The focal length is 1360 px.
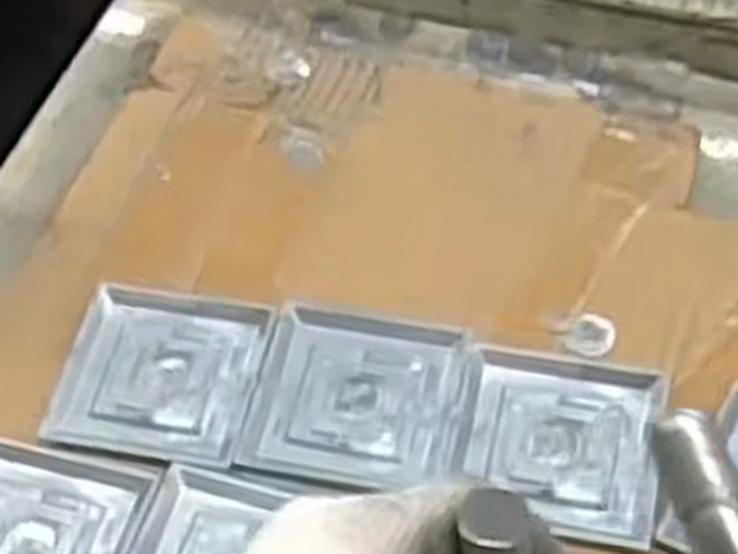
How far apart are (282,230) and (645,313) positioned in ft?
0.593

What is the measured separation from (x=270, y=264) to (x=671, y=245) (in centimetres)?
19.4

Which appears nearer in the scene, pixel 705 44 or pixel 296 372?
pixel 296 372

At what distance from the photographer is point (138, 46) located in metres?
0.753

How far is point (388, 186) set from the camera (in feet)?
2.253

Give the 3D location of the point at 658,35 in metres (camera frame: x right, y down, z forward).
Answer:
(0.154, -0.128, 0.733)

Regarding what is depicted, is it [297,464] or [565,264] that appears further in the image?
[565,264]

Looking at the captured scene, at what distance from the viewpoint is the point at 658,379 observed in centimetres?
60.6

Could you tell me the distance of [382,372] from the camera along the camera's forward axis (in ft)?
2.016

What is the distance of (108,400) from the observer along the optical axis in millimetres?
613

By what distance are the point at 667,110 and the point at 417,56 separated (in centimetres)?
14.1

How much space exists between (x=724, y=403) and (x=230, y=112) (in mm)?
298

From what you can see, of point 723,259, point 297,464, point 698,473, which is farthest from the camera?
point 723,259

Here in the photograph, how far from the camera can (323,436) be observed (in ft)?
1.960

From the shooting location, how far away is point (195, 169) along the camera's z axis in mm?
701

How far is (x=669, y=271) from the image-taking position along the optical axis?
64.9 cm

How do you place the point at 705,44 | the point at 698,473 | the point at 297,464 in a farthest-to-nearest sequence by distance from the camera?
the point at 705,44 → the point at 297,464 → the point at 698,473

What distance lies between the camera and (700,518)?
0.351 metres

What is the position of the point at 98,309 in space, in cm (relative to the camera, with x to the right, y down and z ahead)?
(-12.9, 1.6, 64.4)

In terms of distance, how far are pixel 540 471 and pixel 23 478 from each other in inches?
8.90

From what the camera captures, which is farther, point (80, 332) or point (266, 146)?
point (266, 146)

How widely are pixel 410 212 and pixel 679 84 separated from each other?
0.156 metres

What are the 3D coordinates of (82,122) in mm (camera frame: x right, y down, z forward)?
(-152, -82, 725)
